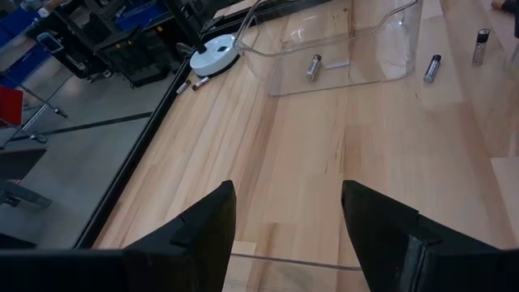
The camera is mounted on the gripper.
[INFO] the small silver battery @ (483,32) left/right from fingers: 241 millimetres right
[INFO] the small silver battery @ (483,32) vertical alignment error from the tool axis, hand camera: 78 millimetres up
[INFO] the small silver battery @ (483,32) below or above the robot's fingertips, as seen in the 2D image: above
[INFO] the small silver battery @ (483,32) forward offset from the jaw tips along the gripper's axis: 227 millimetres
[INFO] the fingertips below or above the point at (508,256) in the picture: above
